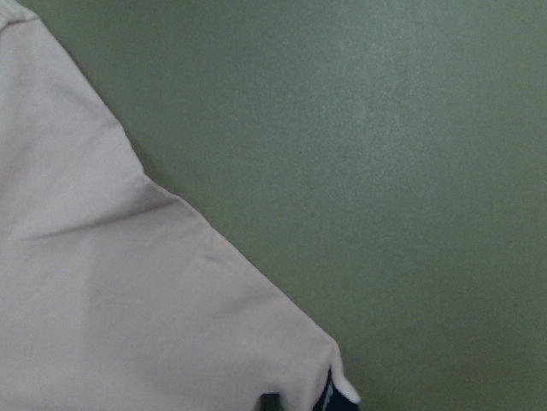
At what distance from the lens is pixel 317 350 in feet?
0.498

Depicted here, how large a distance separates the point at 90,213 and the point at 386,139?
0.415ft

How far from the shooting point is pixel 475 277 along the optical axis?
0.157 m

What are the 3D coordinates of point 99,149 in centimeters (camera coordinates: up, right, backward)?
(2.3, -7.3, -16.6)

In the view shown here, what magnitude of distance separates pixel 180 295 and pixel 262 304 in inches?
1.29

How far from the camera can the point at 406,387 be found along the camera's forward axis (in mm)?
152

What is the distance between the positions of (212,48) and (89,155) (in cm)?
6.9

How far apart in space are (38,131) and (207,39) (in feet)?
0.267

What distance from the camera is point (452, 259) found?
0.520 feet

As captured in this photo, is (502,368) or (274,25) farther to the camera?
(274,25)

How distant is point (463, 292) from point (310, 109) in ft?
0.317

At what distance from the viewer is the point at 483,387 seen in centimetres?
15.1

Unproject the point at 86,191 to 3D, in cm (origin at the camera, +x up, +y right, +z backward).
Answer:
(0.5, -7.8, -16.3)

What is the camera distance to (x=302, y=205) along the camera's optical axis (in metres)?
0.162

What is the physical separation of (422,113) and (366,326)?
0.091m

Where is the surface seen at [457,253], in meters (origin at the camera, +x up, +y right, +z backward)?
(-0.020, 0.074, -0.159)

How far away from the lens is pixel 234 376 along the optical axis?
5.88 inches

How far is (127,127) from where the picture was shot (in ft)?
0.549

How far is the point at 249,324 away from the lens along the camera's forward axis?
0.505ft
